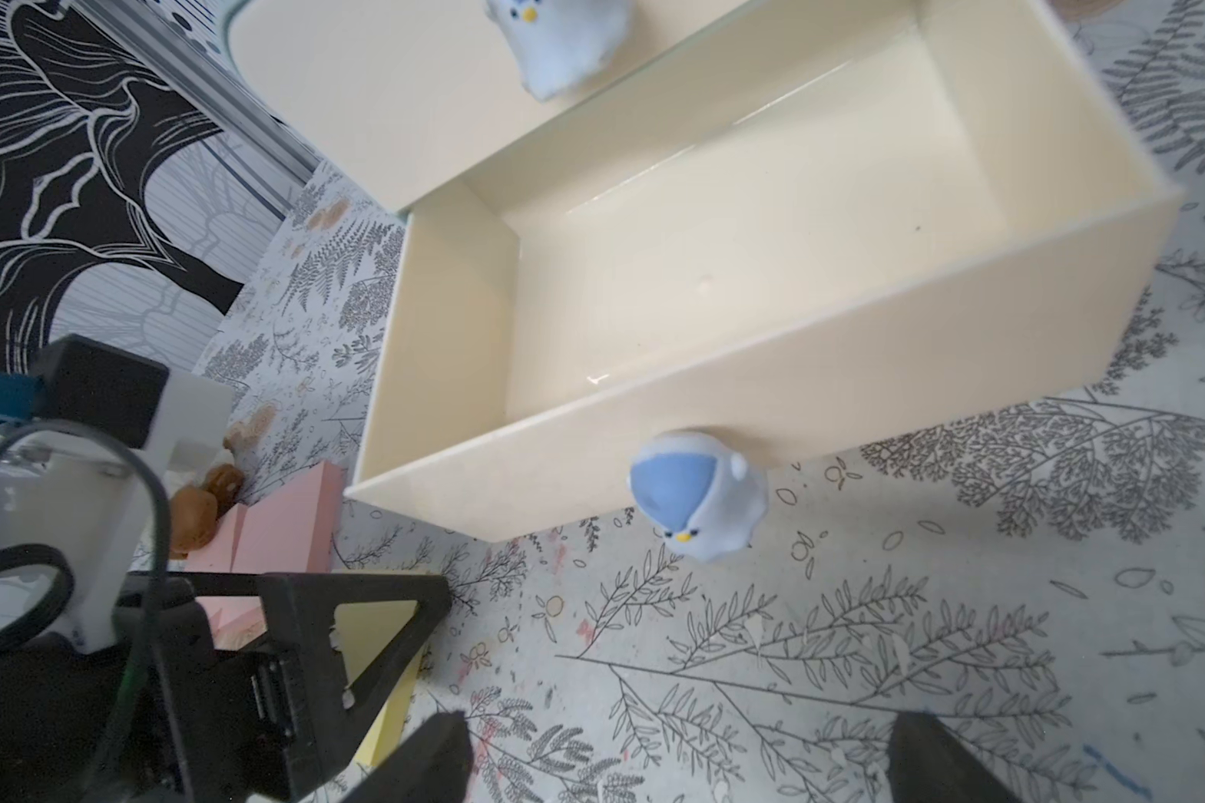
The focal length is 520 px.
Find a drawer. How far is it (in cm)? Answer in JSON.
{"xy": [826, 240], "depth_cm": 15.2}
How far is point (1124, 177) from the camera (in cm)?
7.6
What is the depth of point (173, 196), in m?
0.573
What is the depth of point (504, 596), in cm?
23.1
